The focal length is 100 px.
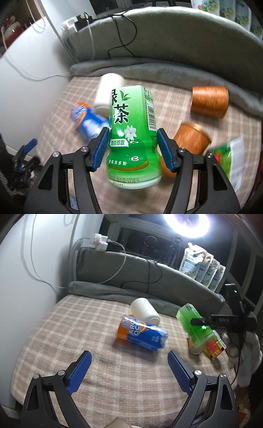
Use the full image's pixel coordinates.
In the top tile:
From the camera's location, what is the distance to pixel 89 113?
218 millimetres

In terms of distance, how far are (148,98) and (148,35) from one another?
0.192 metres

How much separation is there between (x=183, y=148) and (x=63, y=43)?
605 millimetres

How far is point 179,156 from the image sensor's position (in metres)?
0.066

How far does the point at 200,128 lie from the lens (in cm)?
12.6

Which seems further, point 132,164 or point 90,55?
point 90,55

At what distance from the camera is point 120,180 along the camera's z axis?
76mm

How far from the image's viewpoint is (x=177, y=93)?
0.820 feet

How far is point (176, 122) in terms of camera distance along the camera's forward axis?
0.697 ft

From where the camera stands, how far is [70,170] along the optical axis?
0.201m

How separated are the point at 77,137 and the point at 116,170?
225 millimetres

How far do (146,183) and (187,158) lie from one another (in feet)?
0.148

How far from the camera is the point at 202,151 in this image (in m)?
0.120

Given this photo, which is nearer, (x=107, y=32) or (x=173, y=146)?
(x=173, y=146)

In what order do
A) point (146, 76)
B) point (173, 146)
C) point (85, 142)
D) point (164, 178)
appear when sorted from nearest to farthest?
point (173, 146), point (164, 178), point (85, 142), point (146, 76)

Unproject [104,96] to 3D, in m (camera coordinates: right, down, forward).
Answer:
(-0.062, -0.017, 0.219)

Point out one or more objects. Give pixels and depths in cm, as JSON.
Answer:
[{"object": "green tea cup", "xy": [134, 135], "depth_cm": 9.6}]

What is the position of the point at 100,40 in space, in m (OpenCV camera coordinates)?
(-0.107, -0.215, 0.286)
